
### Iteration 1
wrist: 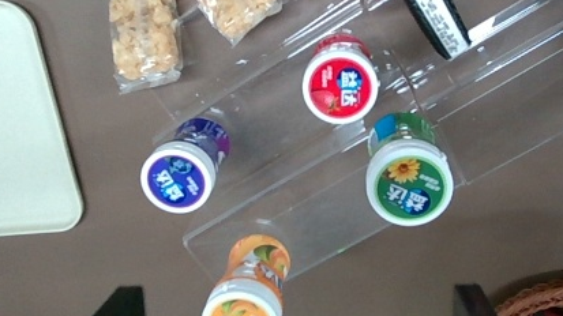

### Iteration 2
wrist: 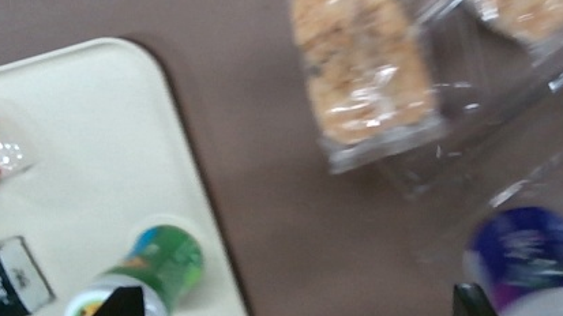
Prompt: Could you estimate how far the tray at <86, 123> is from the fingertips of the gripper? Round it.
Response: The fingertips are 26 cm from the tray at <86, 123>.

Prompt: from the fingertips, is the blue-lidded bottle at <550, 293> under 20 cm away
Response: yes

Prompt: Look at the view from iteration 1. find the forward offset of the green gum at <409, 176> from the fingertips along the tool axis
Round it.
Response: Estimated 17 cm.

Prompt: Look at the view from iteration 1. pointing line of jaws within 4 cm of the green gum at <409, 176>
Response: no

